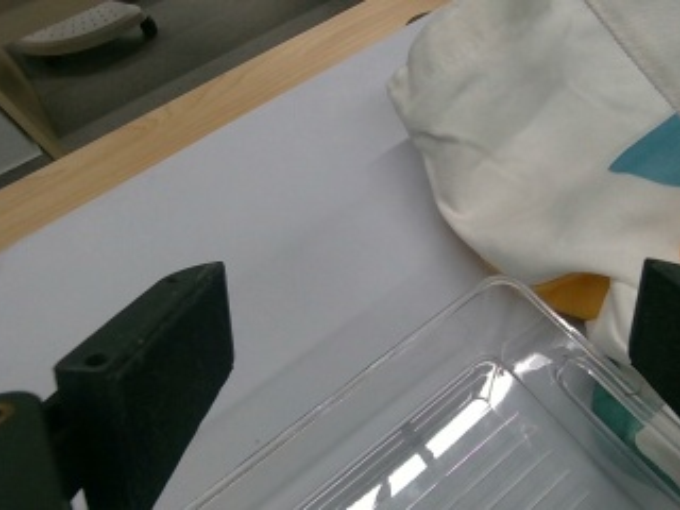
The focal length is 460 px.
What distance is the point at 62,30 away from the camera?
1557 millimetres

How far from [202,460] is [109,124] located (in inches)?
56.68

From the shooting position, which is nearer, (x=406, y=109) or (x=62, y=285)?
(x=406, y=109)

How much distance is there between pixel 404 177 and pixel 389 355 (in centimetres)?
12.1

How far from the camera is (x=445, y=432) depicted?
0.206 metres

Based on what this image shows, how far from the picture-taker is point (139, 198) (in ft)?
1.086

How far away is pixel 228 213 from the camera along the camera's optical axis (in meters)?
0.307

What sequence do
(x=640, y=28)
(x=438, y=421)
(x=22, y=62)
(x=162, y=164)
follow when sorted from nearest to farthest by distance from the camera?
(x=640, y=28) < (x=438, y=421) < (x=162, y=164) < (x=22, y=62)

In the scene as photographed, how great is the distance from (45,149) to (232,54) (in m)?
0.615

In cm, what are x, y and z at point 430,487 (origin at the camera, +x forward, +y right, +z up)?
(19.5, 3.9, -10.0)

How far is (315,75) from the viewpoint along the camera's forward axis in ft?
1.217

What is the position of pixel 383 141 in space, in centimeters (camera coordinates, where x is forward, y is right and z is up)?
(31.7, 3.1, 7.8)

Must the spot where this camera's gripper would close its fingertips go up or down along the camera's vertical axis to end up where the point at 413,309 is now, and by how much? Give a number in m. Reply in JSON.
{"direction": "down", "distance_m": 0.021}

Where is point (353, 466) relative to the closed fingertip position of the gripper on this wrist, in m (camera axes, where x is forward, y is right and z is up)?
(0.094, -0.014, -0.087)

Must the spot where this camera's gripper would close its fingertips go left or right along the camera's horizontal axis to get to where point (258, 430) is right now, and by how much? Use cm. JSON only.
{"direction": "left", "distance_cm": 5.9}

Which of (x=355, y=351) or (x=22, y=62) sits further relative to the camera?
(x=22, y=62)

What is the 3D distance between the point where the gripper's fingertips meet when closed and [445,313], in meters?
0.133

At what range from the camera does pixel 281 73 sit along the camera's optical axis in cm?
41.5

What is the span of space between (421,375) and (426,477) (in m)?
0.046

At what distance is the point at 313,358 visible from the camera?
24.0 centimetres

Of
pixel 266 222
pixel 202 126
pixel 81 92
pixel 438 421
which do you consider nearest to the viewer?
pixel 438 421

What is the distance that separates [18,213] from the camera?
373 mm

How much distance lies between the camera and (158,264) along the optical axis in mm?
295

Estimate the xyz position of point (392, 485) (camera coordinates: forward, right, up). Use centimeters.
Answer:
(19.9, 2.3, -10.0)

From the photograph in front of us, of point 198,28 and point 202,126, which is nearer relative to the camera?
point 202,126

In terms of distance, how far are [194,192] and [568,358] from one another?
254mm

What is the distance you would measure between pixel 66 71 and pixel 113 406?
6.296 feet
